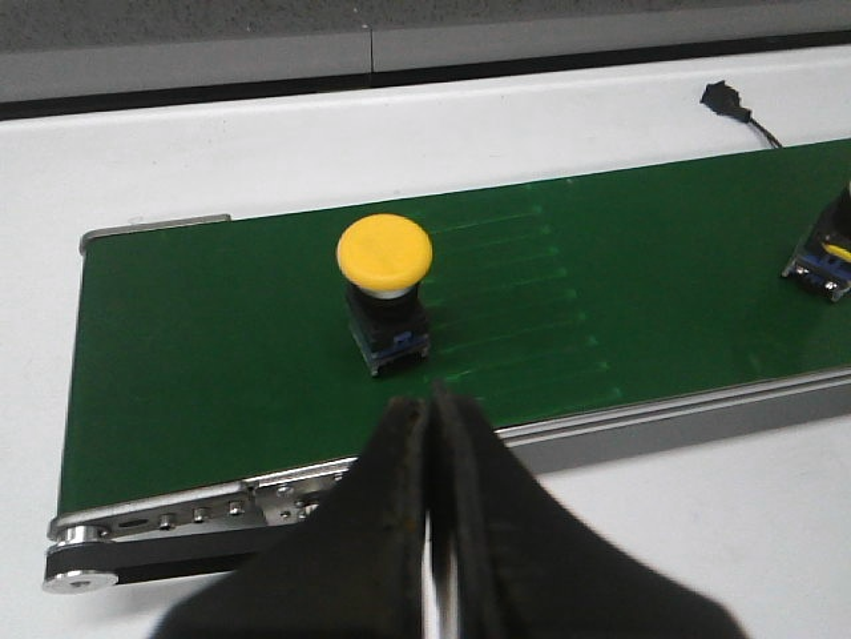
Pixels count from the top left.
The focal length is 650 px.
| required jaw opening for the yellow button at pixel (383,254) (centimeters) | 3.6 |
